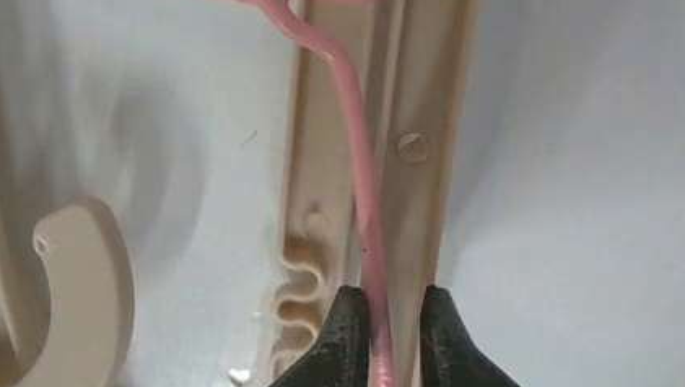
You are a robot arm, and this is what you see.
I want to know how far point (318,275) is from the camera.
Answer:
approx. 16.2 centimetres
How far off is point (117,321) from whoever took this picture?
Answer:
approx. 15.4 centimetres
point (95,309) further from lens than point (171,308)
(yes/no)
Answer:
no
What is the distance between the camera and point (13,343)?
Answer:
approx. 16.7 centimetres
Point (283,26) vs point (197,213): is the first one farther from the camera? (yes/no)
Answer:
no
What's the straight distance from point (13,343) over to point (117,321)?
Answer:
approx. 3.2 centimetres
Distance, point (171,308) to point (283,26)?
Answer:
approx. 7.7 centimetres
Distance from point (197,213) to point (318,275)?
Answer:
approx. 3.3 centimetres
